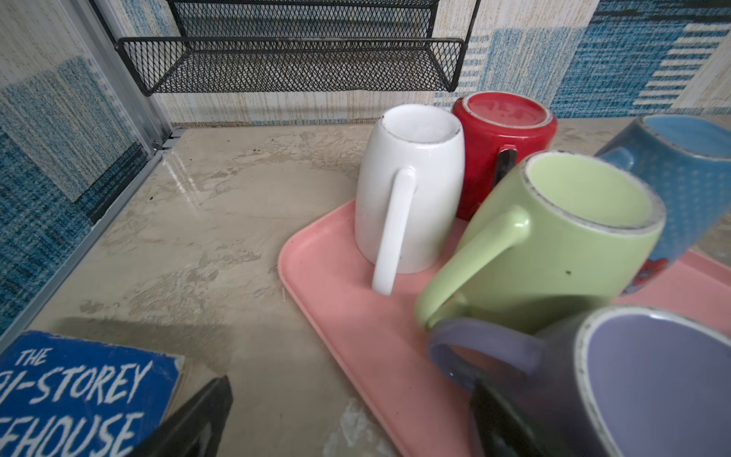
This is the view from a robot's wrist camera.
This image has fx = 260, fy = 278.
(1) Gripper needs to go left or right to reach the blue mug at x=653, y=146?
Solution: right
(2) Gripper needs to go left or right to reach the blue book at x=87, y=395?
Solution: left
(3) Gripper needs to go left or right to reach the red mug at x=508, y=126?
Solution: right
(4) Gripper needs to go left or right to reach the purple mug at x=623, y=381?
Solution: right
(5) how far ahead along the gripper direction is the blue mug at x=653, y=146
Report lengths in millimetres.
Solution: 84 millimeters
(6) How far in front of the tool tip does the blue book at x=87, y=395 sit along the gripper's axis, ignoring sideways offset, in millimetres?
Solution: 20 millimeters
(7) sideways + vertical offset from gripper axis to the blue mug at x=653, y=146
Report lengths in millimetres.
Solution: 175 millimeters to the right and 57 millimeters up
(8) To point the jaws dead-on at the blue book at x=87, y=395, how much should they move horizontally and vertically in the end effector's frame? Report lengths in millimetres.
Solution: 134 millimeters to the left and 47 millimeters down
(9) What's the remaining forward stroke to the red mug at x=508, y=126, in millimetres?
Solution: 140 millimeters
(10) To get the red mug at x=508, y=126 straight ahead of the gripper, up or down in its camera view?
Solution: up
